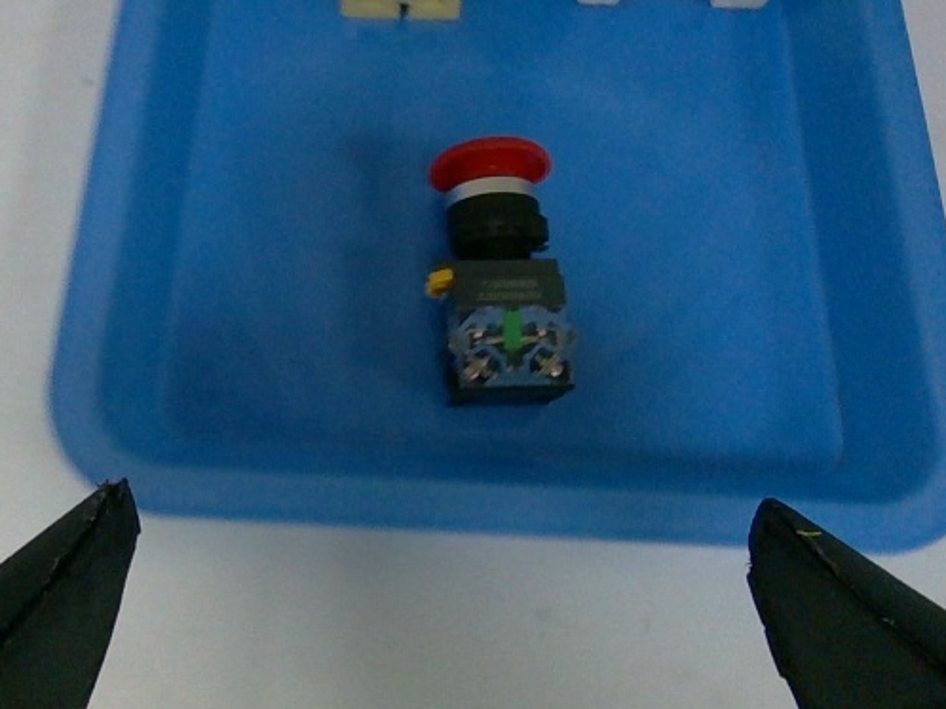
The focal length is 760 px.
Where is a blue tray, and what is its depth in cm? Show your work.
Location: (251, 303)
Endpoints: (84, 209), (941, 209)
Size in the image = 941 - 84 = 857 px
Real size: about 26.2 cm
Depth = focal length * real size / size in the image = 760 * 26.2 / 857 = 23.2 cm
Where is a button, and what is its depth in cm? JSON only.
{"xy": [500, 272], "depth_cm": 22.0}
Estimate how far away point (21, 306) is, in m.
0.250
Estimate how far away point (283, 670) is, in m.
0.218
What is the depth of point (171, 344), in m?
0.246
